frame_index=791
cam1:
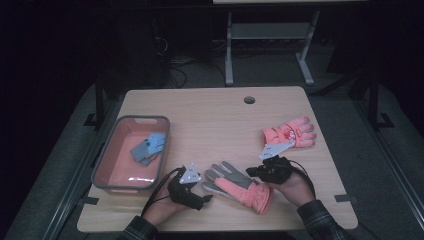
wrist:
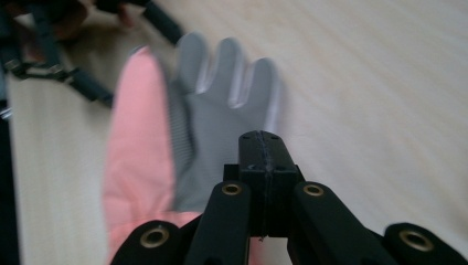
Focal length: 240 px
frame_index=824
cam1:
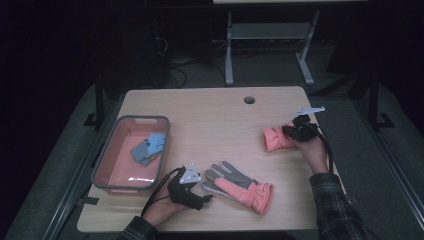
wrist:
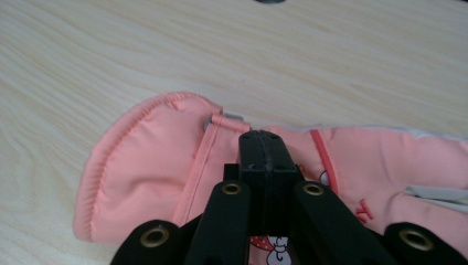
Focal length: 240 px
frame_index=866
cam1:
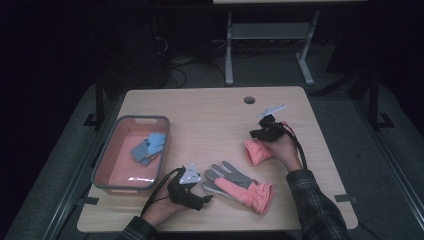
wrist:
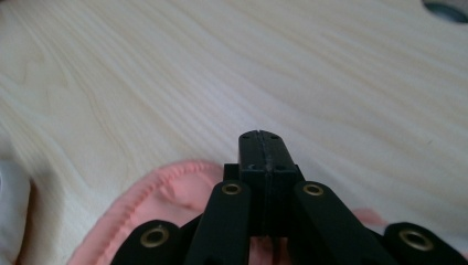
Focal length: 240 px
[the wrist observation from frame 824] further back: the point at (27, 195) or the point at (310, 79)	point at (310, 79)
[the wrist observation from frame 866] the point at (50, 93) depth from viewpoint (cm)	18.0
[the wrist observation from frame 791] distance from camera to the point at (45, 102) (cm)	21.7
